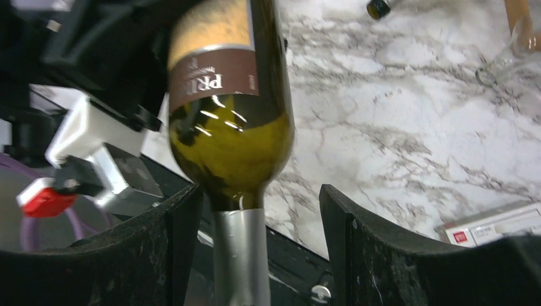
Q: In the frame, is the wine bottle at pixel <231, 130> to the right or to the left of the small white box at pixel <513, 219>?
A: Left
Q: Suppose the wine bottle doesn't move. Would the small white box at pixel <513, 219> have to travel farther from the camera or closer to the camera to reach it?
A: Closer
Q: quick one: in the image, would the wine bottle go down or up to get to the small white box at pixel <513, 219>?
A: Down
